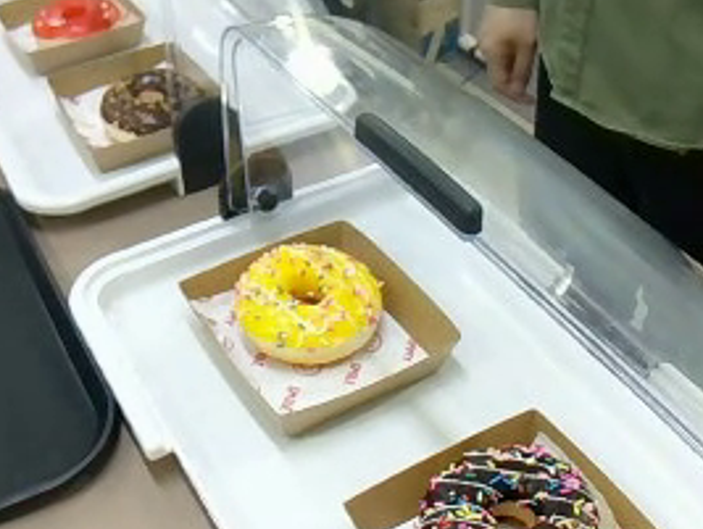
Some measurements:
viewer distance to the surface at [119, 193] (centimeters): 72.4
the surface at [469, 475] distance from lens (centimeters): 49.0
estimated depth of the surface at [98, 411] (centimeters): 57.6
the surface at [154, 293] camera range (centimeters): 65.0
distance from camera to the surface at [3, 77] (centimeters): 90.1
the surface at [1, 203] distance to camera (centimeters): 74.2
the surface at [154, 59] distance to camera (centimeters): 92.0
